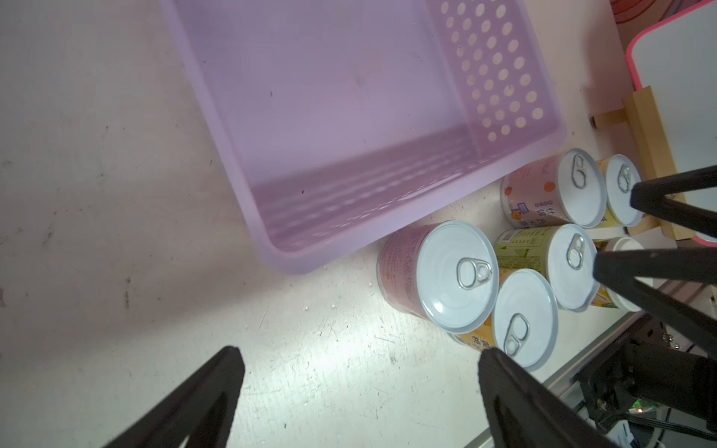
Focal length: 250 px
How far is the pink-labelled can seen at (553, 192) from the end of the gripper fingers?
24.1 centimeters
